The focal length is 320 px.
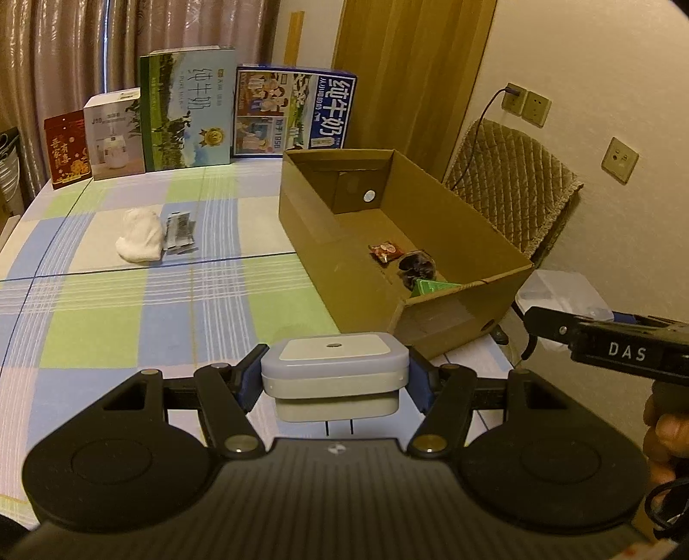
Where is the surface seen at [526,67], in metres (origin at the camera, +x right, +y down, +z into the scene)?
(0.552, -0.598, 0.672)

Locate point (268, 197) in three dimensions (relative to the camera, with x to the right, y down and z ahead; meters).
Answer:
(-0.130, -0.145, 0.600)

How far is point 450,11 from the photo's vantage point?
0.665 m

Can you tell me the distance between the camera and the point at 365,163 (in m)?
0.540

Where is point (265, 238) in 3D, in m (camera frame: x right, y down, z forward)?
(-0.115, -0.057, 0.509)

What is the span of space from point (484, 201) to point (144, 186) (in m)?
0.889

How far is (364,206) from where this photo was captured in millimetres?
610

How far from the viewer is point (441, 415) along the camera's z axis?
71mm

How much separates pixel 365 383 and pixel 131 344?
12.73 inches

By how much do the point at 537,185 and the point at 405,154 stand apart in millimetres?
441

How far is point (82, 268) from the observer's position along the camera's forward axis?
0.381m

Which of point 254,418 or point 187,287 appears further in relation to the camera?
point 187,287

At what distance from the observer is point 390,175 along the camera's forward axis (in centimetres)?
57.3

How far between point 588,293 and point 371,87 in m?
0.798

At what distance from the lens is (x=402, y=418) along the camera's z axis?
0.310 meters

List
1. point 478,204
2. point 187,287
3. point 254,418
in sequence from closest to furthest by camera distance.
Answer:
point 254,418 < point 187,287 < point 478,204

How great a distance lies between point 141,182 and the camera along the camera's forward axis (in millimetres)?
580

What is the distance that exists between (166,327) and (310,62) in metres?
0.878

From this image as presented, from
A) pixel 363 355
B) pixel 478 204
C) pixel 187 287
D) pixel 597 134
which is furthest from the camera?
pixel 478 204

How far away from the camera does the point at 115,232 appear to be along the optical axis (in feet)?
1.483

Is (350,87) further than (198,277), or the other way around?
(350,87)

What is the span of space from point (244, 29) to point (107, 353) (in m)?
1.498

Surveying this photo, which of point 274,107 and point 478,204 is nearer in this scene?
point 274,107
